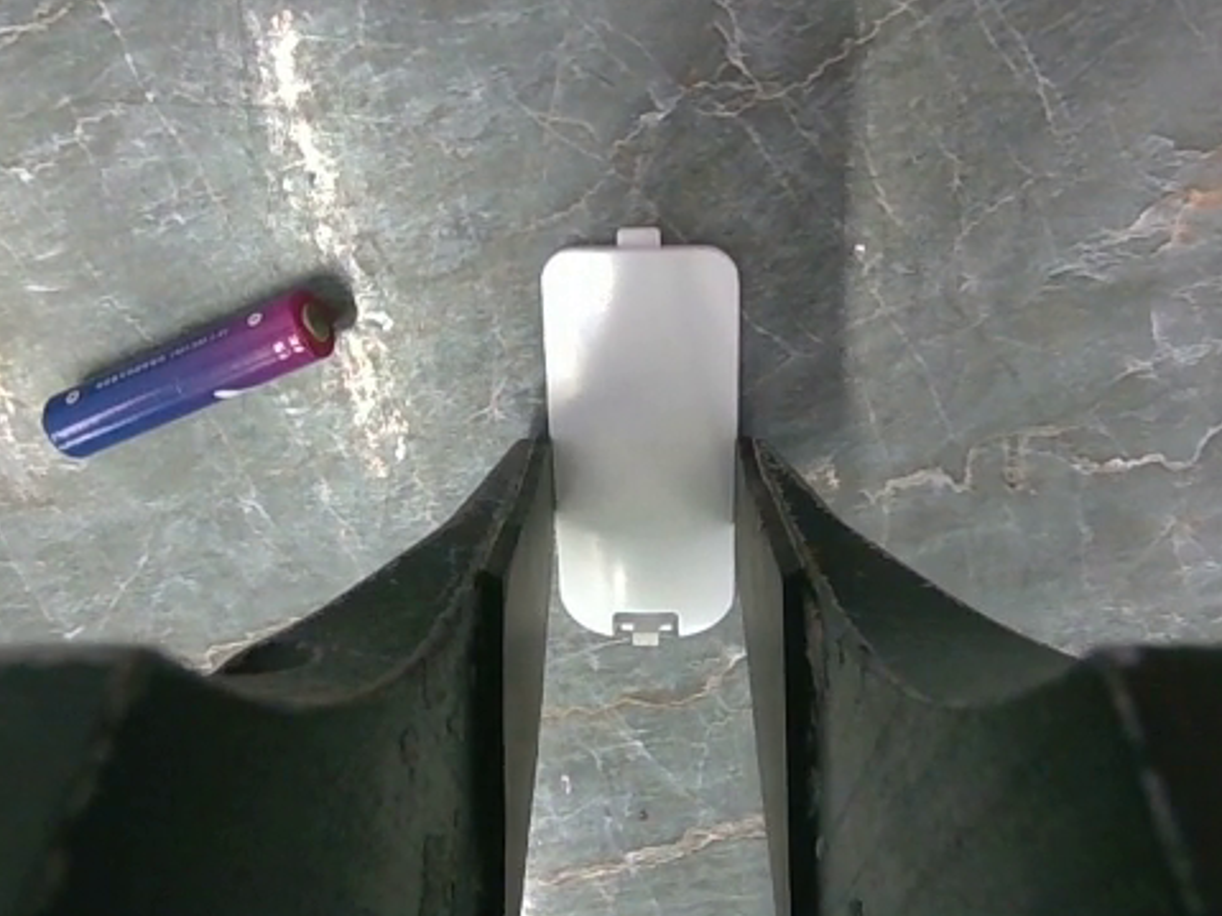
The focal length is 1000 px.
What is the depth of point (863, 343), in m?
0.144
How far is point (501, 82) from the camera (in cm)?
13.0
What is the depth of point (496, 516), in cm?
11.2
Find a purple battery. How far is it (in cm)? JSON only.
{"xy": [192, 373], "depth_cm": 13.8}
